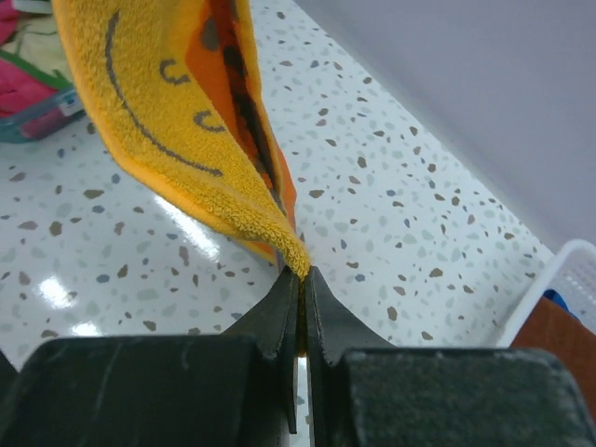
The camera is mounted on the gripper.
> What distance is there between the point at (88, 353) and the point at (560, 150) in centimetres? Just the number.
67.1
> From this vantage point, how far off is the point at (575, 221) in centimetres? Just the number.
60.8
> Estimate the distance from the camera to the point at (52, 96). Report lengths in centimetres. Just the number.
46.9
> How far into the scene is the point at (88, 353), counting from the camera in centimetres? Just the number.
3.3
> Depth estimate for the point at (295, 138), please. Report lengths in centimetres. Just the number.
61.2
> How far from the point at (52, 96) is the point at (295, 138) in centimetres? Just the number.
34.3
